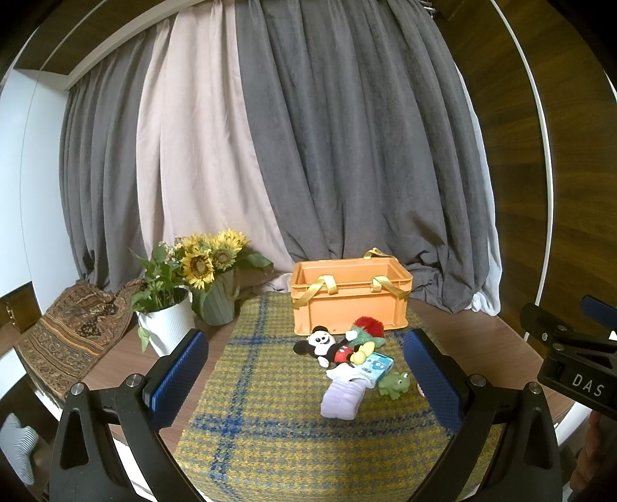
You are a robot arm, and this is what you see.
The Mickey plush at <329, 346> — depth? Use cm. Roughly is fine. Roughly 47 cm.
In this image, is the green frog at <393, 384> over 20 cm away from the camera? Yep
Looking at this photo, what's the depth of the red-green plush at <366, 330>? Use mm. The camera is 479 mm from the red-green plush at <366, 330>.
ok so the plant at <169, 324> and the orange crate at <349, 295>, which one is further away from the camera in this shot I think the orange crate.
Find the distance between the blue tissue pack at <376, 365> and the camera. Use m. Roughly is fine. It's roughly 0.41 m from the lens.
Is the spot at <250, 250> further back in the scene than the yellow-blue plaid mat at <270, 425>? Yep
